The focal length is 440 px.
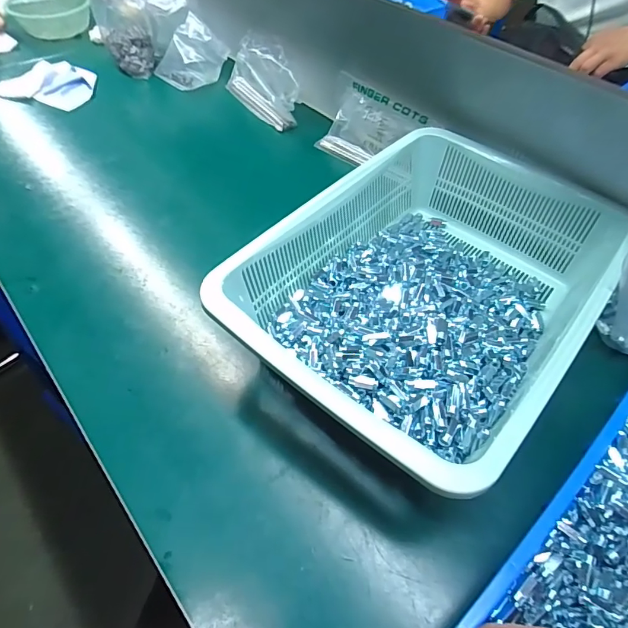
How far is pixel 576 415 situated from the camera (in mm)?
479

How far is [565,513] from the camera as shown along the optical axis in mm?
368

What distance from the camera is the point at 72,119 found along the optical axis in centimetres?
85.9

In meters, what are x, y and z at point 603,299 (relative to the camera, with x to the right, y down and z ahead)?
(0.289, -0.015, 0.417)

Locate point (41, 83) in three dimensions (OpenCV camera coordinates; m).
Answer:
(-0.549, -0.467, 0.925)

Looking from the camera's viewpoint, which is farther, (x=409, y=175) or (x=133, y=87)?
(x=133, y=87)

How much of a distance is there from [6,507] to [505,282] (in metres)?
1.28

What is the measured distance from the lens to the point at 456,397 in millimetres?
387

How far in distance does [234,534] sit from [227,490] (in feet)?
0.14

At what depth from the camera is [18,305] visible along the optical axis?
571mm

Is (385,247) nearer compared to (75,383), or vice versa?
(75,383)

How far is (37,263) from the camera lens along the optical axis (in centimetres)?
62.6

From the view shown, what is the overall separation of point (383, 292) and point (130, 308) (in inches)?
12.86

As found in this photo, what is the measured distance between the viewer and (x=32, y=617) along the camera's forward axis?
3.242ft

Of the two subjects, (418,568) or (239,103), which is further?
(239,103)

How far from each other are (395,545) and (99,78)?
105.9cm

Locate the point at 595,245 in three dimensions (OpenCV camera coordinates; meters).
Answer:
(0.349, -0.085, 0.520)

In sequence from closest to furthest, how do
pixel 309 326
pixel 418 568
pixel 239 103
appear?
pixel 418 568, pixel 309 326, pixel 239 103

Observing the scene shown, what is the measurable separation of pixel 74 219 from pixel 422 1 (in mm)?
1028

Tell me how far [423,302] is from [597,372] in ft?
0.77

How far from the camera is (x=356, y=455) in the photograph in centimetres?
44.8

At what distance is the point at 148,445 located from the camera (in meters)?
0.46

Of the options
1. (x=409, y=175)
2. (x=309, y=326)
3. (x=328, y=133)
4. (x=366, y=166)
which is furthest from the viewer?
(x=328, y=133)
